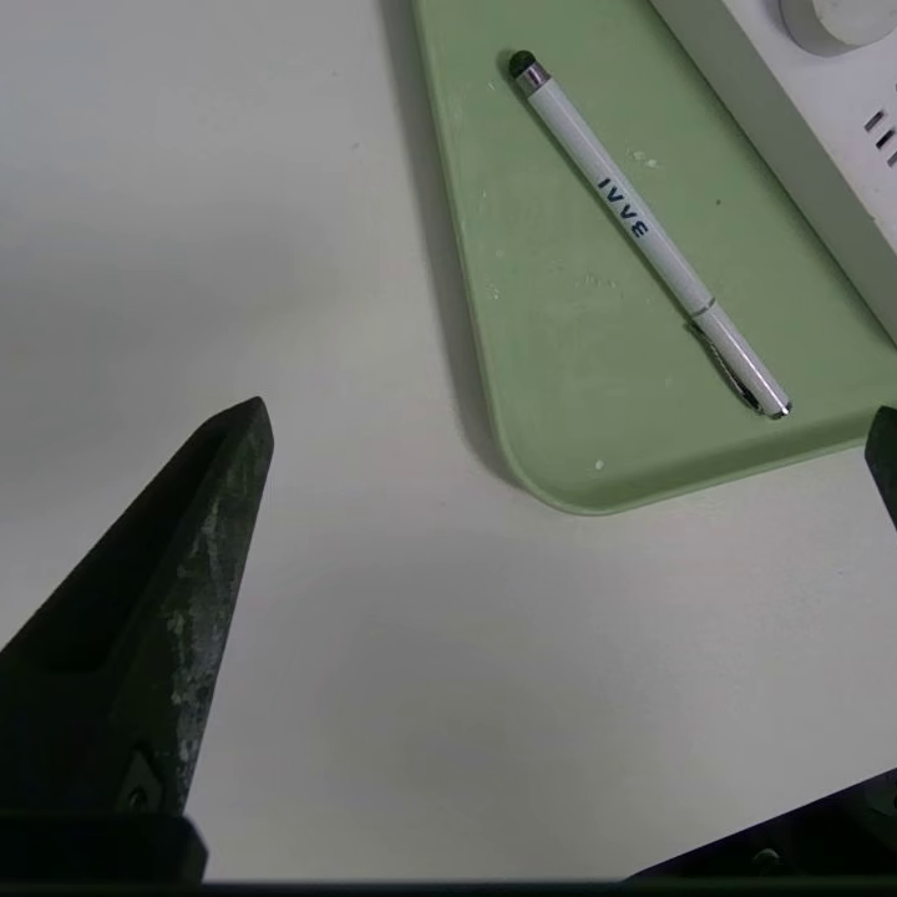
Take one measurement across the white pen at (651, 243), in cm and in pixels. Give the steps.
Real size ~ 14.0 cm
Edges: (513, 56), (779, 417)
Size in pixels = sqrt((779 - 513)**2 + (417 - 56)**2) = 448 px
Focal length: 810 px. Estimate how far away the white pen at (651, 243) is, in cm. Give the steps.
Distance = focal length * real size / size in pixels = 810 * 14.0 / 448 = 25.3 cm
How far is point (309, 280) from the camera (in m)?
0.225
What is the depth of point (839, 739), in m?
0.310
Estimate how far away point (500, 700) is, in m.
0.264
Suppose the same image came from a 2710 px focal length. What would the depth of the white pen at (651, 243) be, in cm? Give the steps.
Distance = focal length * real size / size in pixels = 2710 * 14.0 / 448 = 84.7 cm
